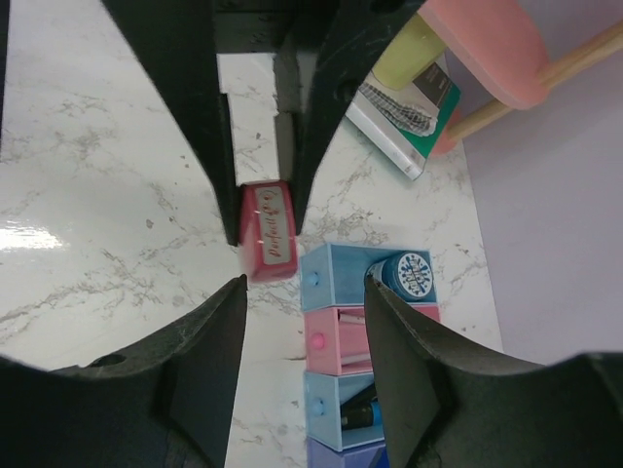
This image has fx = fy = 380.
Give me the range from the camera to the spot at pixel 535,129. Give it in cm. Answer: Roughly 60.8 cm.
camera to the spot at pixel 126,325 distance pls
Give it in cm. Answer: Roughly 39.5 cm.
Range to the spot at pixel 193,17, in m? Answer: Roughly 0.079 m.
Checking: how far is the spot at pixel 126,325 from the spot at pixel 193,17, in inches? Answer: Roughly 15.1 in.
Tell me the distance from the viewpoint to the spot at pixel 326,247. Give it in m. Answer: Roughly 0.447 m.
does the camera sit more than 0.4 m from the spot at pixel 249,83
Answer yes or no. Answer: Yes.
